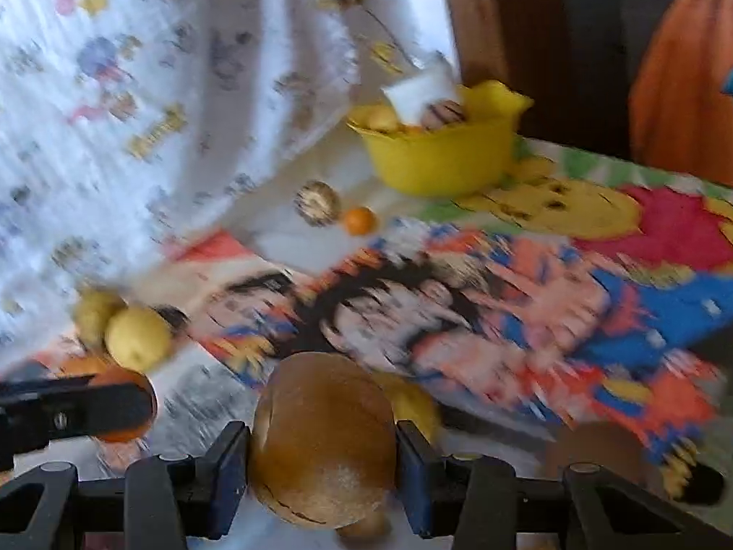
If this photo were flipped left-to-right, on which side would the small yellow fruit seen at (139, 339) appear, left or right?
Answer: right
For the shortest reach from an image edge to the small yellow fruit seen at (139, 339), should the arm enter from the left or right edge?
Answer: left
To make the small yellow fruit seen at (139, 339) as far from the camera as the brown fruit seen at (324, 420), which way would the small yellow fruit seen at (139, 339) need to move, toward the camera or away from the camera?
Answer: toward the camera
